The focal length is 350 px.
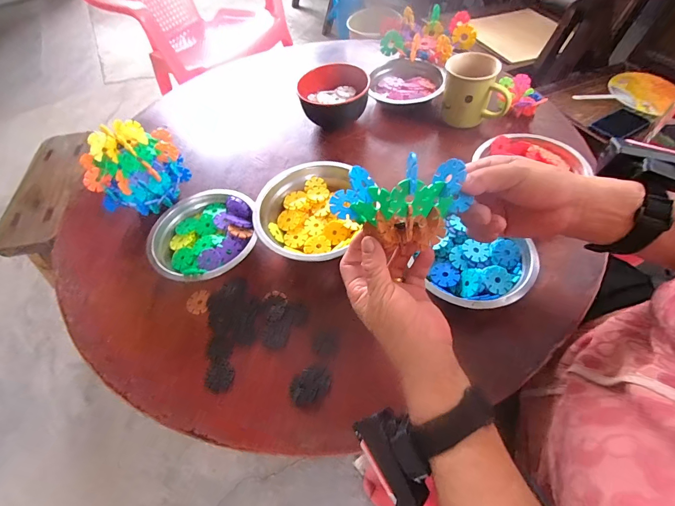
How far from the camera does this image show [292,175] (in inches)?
19.45

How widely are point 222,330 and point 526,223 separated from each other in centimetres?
34.4

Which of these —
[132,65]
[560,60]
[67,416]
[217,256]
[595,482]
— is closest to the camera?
[595,482]

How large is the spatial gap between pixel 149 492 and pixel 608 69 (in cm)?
161.5

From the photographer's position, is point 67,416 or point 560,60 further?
point 560,60

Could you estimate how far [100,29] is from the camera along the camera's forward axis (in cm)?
183.6

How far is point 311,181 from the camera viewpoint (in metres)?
0.507

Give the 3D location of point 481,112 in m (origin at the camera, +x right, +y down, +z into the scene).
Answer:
(0.229, -0.223, 0.558)

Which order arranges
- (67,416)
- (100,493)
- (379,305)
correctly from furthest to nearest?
(67,416) > (100,493) > (379,305)

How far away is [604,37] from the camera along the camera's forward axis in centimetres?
100.9

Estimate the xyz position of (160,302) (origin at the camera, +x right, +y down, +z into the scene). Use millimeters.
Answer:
(-218, 62, 431)

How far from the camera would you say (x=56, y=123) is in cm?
143.6

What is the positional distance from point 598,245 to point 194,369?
431mm

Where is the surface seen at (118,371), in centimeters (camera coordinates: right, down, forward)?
(-24.8, 13.4, 39.6)

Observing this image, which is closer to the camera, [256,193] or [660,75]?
[256,193]

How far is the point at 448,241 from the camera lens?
0.428 meters

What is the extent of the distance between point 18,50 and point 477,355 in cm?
278.8

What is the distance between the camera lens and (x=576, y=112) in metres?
0.859

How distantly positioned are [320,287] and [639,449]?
304 millimetres

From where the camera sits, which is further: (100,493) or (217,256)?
(100,493)

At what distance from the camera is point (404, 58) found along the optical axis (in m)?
0.644

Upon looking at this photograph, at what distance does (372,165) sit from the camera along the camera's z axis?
0.554 metres

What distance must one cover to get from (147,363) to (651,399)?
1.471 feet
